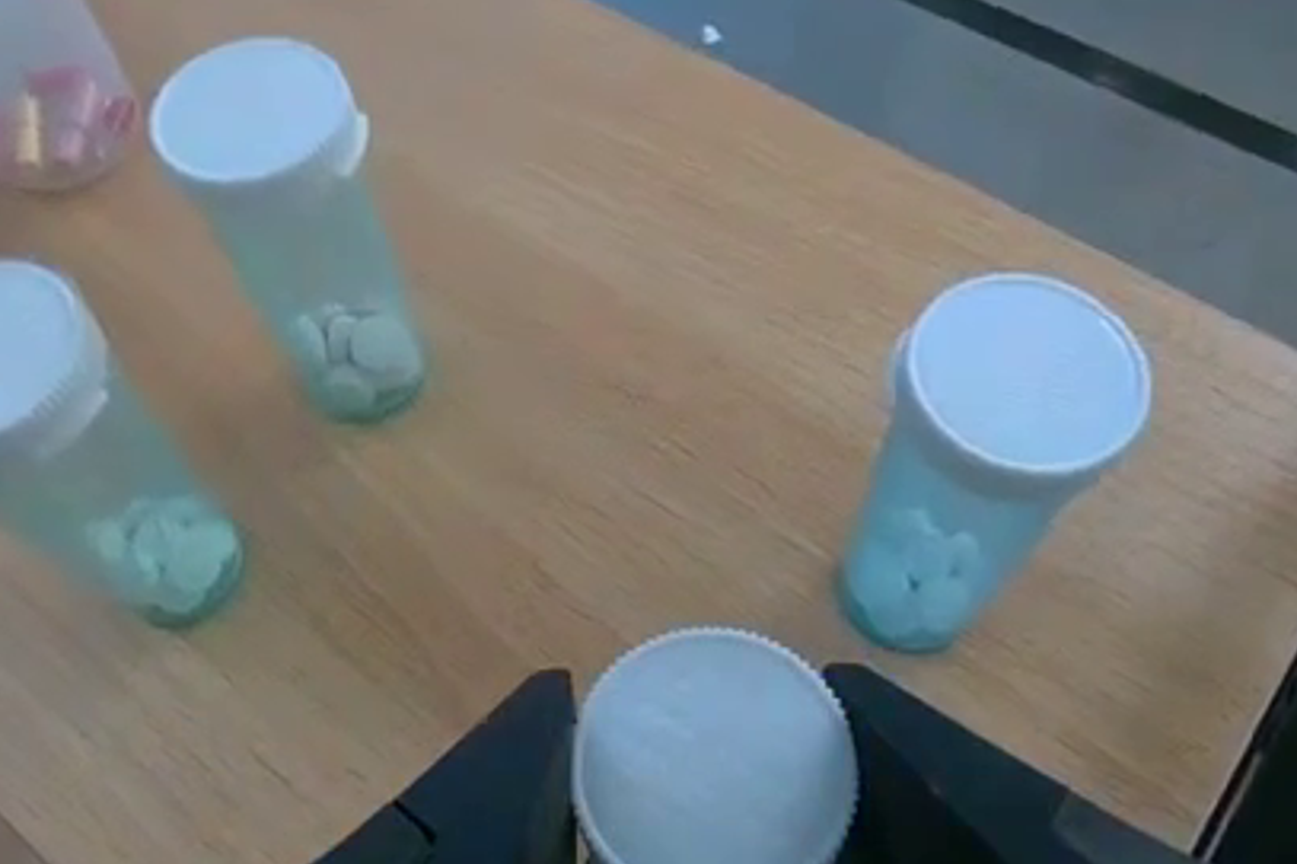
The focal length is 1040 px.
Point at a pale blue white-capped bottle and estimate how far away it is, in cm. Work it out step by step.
Position in the image: (1018, 377)
Edges: (891, 386), (1047, 527)
Size in pixels = √((1047 − 891)² + (527 − 386)²) = 210 px
True size ≈ 2.4 cm
Distance = focal length × true size / size in pixels = 1040 × 2.4 / 210 = 11.9 cm
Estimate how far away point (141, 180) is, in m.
0.214
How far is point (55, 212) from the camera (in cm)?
21.1
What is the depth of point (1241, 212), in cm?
147.8
